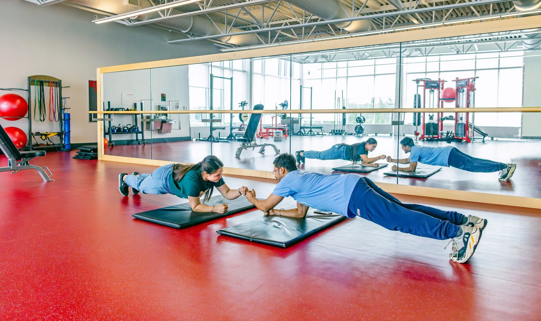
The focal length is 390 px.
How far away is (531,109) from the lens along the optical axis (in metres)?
4.20

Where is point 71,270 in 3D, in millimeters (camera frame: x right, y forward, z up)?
(-1284, 2492, -711)

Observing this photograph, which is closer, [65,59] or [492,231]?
[492,231]

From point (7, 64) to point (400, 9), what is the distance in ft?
32.9

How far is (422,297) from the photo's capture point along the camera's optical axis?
2111 millimetres

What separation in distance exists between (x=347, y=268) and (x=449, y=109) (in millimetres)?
2959

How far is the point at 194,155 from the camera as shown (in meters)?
7.98

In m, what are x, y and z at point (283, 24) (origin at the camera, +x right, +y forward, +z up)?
(0.44, 12.88, 4.55)

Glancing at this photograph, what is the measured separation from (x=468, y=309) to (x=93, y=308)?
1926mm

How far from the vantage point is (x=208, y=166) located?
3.39 metres

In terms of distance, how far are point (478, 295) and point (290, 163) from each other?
5.45 ft

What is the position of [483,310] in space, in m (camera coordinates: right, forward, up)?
(1.08, 1.96, -0.76)

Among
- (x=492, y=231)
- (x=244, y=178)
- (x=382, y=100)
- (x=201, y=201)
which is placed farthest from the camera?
(x=244, y=178)

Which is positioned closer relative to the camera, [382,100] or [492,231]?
[492,231]

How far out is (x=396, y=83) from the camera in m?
5.03

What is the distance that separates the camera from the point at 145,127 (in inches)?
323

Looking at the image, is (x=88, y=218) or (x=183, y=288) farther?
(x=88, y=218)

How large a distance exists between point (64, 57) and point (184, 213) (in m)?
9.29

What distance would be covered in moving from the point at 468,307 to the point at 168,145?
6.75m

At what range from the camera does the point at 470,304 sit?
203 cm

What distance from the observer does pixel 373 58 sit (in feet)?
17.2

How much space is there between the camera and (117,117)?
35.4ft

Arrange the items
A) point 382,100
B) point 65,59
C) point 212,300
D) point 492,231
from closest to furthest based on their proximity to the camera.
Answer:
point 212,300
point 492,231
point 382,100
point 65,59
